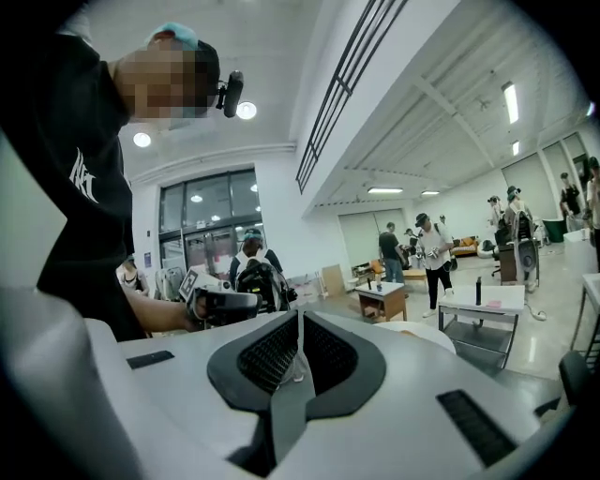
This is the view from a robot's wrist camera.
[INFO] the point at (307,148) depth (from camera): 2.93 m
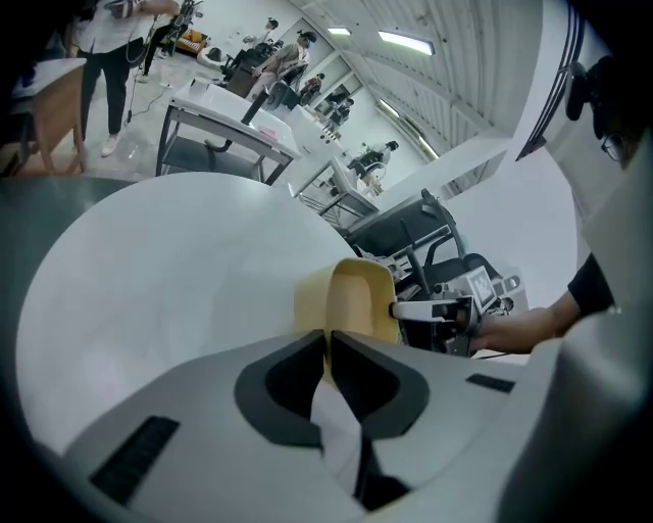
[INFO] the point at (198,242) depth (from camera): 0.11 m
